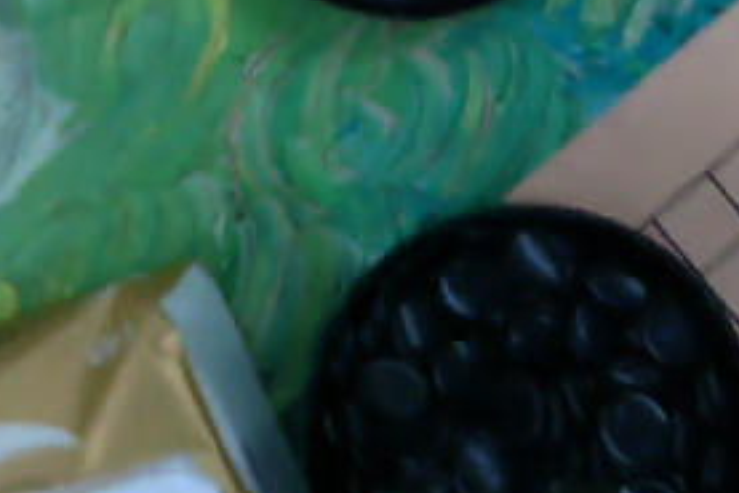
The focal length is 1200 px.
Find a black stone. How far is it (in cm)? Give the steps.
Pixel: (636, 419)
Edges: (632, 392), (640, 477)
Apparent size = √((640 - 632)² + (477 - 392)²) = 85 px
True size ≈ 2.5 cm
Distance = focal length · true size / apparent size = 1200 · 2.5 / 85 = 35.3 cm
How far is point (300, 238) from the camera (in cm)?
37.7
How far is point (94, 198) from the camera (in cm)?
37.6
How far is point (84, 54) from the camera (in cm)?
37.1
